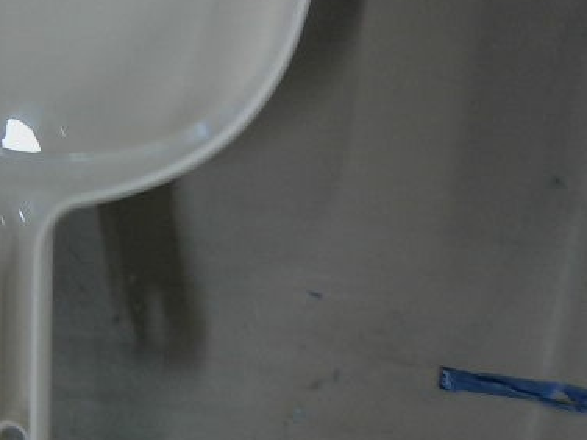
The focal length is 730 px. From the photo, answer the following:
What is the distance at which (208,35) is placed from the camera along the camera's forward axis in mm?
313

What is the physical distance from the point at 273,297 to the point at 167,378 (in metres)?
0.064

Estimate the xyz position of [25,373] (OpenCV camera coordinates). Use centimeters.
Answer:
(-9.8, 5.6, 26.3)

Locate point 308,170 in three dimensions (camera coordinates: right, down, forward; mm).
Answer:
(7, -22, 324)

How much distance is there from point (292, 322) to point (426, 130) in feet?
0.348

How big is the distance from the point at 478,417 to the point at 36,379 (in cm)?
20.1

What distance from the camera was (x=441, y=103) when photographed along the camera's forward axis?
1.044 ft

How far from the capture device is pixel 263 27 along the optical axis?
30.4 centimetres

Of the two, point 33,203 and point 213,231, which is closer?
point 33,203

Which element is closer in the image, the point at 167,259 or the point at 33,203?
the point at 33,203

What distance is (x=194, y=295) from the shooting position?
1.097ft

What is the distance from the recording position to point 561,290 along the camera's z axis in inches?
13.04

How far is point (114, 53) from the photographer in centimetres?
31.5

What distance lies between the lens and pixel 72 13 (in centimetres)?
31.3

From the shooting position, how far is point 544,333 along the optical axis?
0.335 m

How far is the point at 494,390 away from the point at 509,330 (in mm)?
31

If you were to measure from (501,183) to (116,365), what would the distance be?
19.7 cm

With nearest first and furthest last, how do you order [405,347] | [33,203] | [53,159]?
[33,203] → [53,159] → [405,347]

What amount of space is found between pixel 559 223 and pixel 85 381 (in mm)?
231

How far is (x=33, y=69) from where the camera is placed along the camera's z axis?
0.317 m

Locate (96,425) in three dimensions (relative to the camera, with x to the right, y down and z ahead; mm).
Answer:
(-95, 99, 346)

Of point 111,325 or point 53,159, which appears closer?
point 53,159

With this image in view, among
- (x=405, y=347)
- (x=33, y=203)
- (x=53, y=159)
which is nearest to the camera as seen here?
(x=33, y=203)
